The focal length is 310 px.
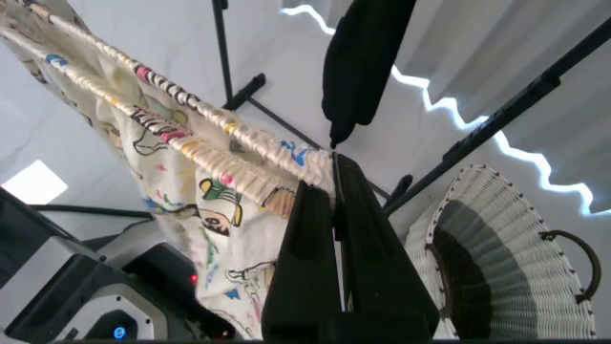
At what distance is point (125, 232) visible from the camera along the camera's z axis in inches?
29.44

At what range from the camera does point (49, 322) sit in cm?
45.7

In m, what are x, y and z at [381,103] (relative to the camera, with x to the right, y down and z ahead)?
(0.331, -0.291, 1.310)

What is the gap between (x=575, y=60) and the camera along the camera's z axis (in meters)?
0.432

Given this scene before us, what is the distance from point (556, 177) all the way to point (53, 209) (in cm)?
179.6

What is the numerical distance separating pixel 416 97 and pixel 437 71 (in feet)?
0.495

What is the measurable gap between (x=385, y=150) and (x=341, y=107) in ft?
1.911

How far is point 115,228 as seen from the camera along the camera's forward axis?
963 mm

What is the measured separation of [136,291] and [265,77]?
3.251 ft

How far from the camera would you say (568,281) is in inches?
24.89

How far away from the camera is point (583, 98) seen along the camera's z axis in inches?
37.50

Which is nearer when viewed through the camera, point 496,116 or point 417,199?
point 496,116

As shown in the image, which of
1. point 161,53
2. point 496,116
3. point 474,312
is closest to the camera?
point 496,116

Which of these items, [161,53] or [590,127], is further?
[161,53]

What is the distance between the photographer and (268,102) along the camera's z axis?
1.248 meters

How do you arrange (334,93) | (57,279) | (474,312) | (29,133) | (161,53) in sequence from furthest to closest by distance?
(161,53), (29,133), (474,312), (334,93), (57,279)

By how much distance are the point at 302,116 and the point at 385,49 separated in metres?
0.702

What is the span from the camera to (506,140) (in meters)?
1.233

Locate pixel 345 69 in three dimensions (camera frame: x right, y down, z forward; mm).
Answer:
(85, -209, 628)

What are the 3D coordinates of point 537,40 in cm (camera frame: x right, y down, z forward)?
(70.5, -39.6, 91.8)

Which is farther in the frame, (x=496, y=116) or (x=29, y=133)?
(x=29, y=133)

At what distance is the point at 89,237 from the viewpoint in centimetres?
94.6

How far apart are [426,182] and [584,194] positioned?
2.753 ft
